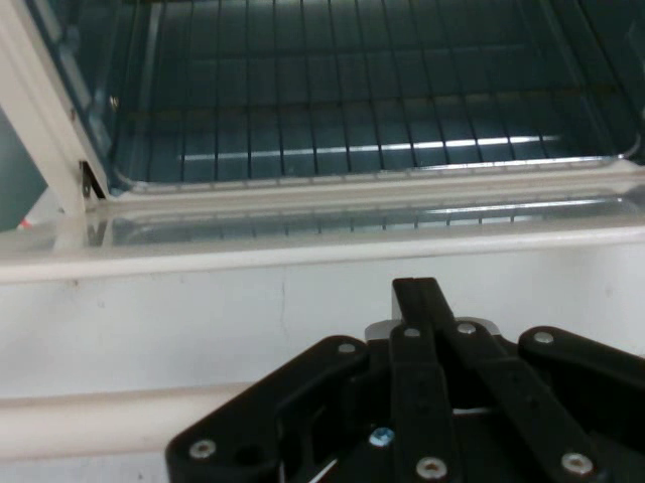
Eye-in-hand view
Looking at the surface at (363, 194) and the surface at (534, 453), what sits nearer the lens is the surface at (534, 453).
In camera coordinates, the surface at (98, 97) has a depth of 0.40 m.
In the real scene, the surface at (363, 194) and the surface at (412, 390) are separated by 0.28 m, point to point.
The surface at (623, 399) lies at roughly 0.13 m from the camera.
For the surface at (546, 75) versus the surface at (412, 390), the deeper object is the surface at (546, 75).
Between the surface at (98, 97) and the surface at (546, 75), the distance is 0.35 m.
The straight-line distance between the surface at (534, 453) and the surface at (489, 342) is 0.05 m.
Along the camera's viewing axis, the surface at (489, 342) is 0.14 m out.
